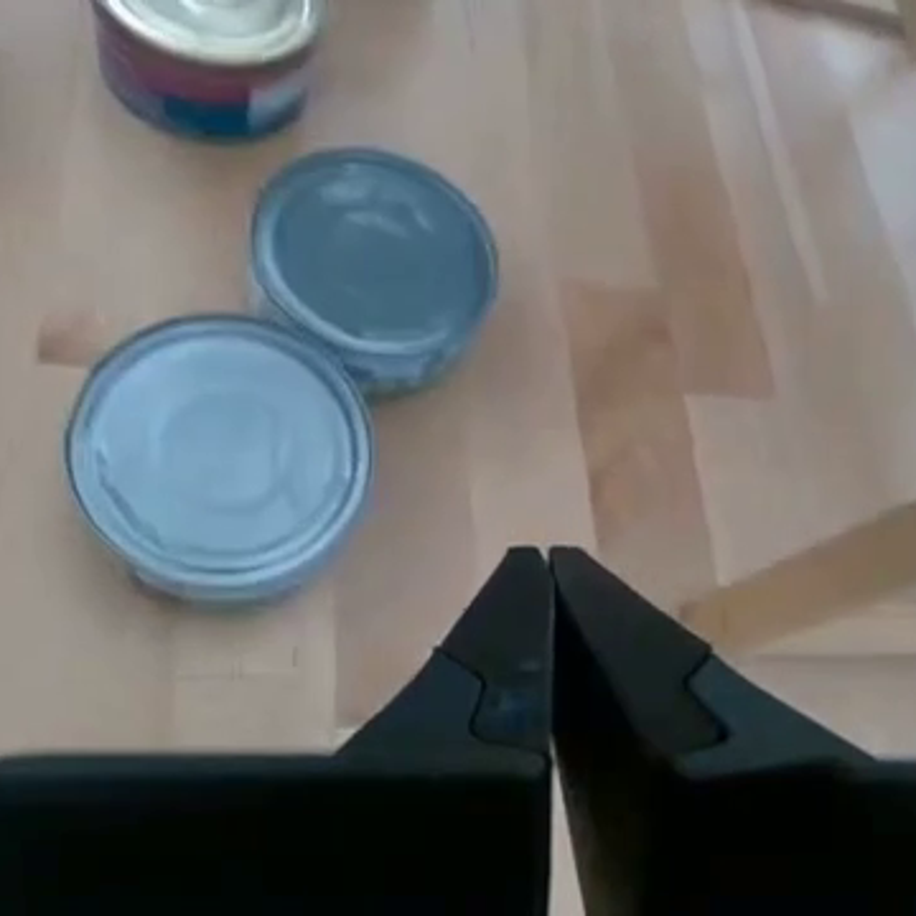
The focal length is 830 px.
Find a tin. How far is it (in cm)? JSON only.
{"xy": [372, 240], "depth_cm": 28.2}
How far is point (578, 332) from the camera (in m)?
0.331
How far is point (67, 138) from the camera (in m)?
0.296
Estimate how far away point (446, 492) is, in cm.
28.4
